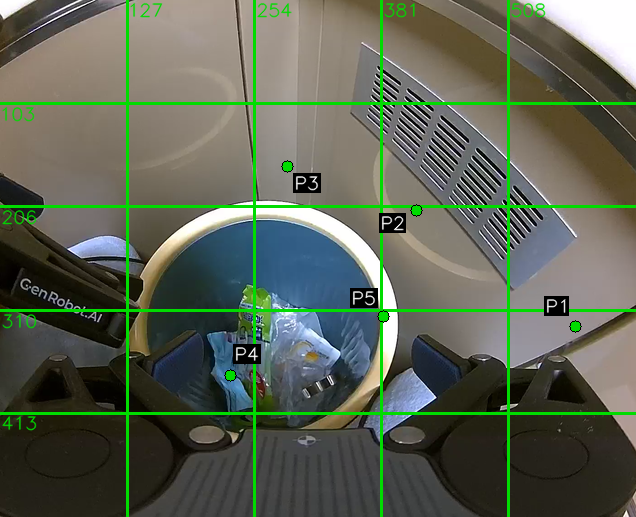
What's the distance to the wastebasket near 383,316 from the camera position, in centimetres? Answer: 37 centimeters
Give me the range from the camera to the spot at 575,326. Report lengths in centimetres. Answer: 20 centimeters
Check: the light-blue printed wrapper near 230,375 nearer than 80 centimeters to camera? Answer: yes
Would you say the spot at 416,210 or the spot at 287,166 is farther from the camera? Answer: the spot at 287,166
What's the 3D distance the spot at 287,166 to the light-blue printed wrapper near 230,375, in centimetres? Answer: 35 centimeters
